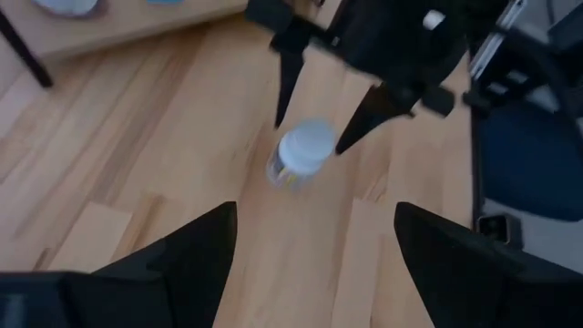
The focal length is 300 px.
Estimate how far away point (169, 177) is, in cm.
31.5
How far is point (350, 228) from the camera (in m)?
0.364
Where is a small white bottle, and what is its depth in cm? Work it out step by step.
Pixel: (304, 148)
Edges: (281, 139), (320, 167)
Apparent size = sqrt((320 - 281)**2 + (167 - 139)**2) = 48 px
Actual size ~ 4.7 cm
Depth = focal length * actual size / apparent size = 300 * 4.7 / 48 = 29.4 cm
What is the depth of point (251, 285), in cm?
30.4
